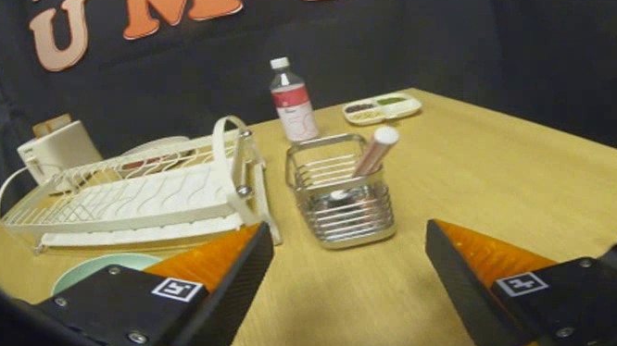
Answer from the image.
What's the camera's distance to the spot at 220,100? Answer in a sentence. It's roughly 79.0 centimetres from the lens.
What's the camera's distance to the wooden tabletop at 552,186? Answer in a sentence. It's roughly 27.0 centimetres from the lens.
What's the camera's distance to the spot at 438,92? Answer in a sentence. It's roughly 81.2 centimetres from the lens.
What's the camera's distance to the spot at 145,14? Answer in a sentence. It's roughly 64.4 centimetres from the lens.
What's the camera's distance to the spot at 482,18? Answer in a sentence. It's roughly 67.9 centimetres from the lens.
